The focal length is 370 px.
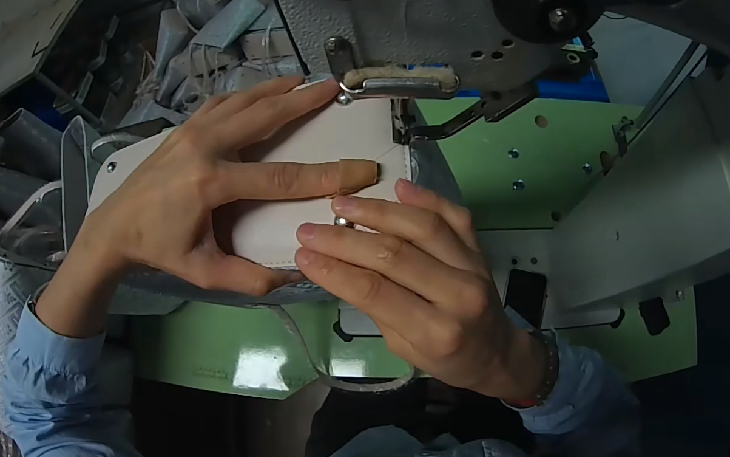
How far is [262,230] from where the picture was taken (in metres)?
0.210

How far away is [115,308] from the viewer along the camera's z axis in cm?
47.8

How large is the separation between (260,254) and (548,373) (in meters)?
0.212

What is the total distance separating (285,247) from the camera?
0.684 ft

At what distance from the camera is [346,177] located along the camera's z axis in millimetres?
188

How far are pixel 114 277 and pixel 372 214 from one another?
0.165 metres

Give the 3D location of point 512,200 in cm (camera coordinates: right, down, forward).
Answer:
(27.4, -5.2, 65.7)

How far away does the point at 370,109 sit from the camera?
20.8cm

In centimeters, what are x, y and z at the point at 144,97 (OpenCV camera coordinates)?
(-125.4, -75.8, 177.7)

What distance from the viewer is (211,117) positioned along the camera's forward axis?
198mm

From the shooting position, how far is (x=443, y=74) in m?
0.113

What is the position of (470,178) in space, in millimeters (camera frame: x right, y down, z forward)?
(196, -94, 675)

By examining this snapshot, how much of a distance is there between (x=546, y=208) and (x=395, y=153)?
21.80 inches

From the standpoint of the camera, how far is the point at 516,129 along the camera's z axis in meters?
0.702

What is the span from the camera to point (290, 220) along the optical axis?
0.691 ft

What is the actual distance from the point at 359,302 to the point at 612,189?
37.4cm
